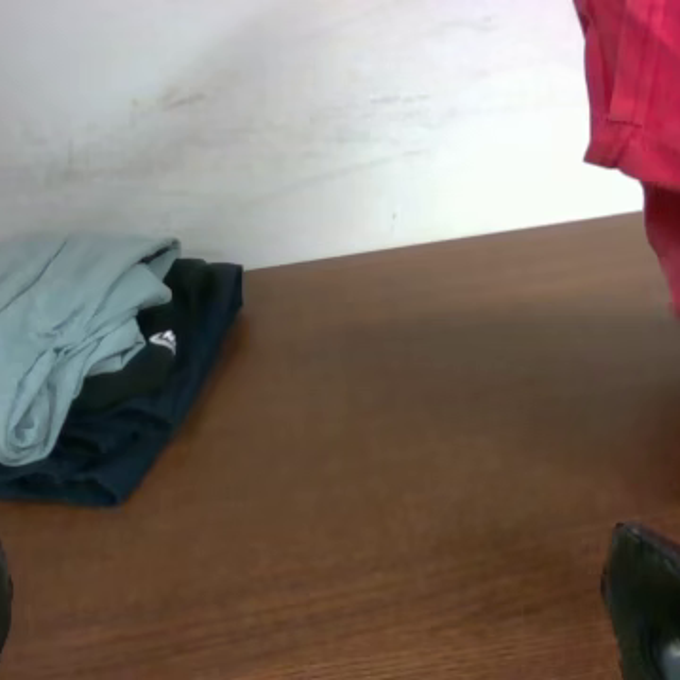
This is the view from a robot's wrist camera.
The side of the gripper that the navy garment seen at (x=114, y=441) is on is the left.
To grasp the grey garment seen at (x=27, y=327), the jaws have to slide left.
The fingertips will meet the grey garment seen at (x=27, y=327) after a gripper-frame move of 0.180 metres left, 0.092 metres down and 0.282 metres forward.
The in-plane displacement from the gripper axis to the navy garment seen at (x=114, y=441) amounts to 0.117 metres left and 0.143 metres down.
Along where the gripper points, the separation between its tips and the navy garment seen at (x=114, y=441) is 0.232 metres.
